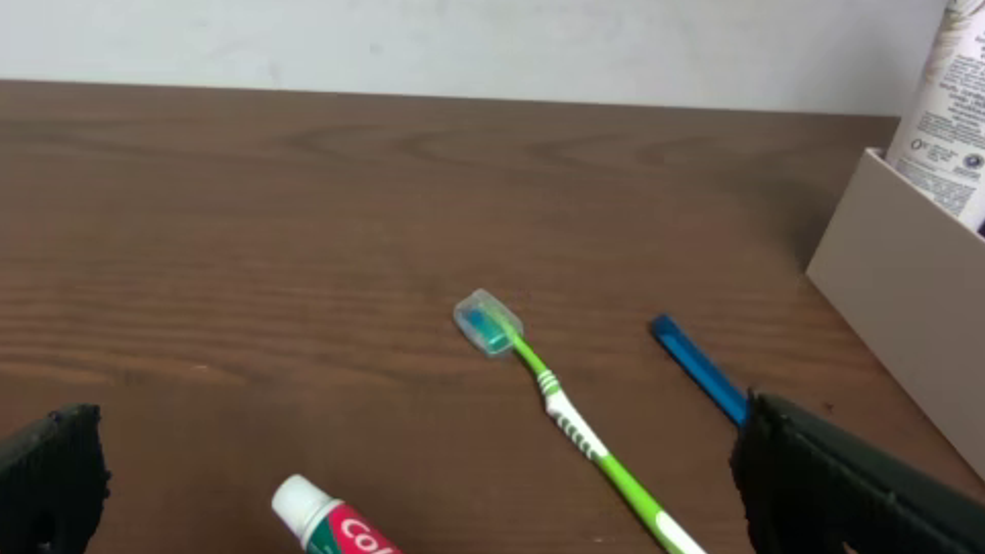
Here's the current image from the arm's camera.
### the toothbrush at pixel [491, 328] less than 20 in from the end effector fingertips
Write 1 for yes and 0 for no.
1

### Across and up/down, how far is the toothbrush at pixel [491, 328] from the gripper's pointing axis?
It's 0.043 m to the right and 0.136 m down in the gripper's frame.

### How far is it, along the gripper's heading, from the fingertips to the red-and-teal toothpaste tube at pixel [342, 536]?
0.085 m more.

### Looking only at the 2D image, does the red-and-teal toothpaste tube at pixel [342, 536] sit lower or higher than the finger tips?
In the 2D image, the red-and-teal toothpaste tube at pixel [342, 536] appears lower than the finger tips.

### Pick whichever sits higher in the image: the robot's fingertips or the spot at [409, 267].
The spot at [409, 267] is higher in the image.

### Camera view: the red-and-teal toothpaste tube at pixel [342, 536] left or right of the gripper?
Hmm, left.

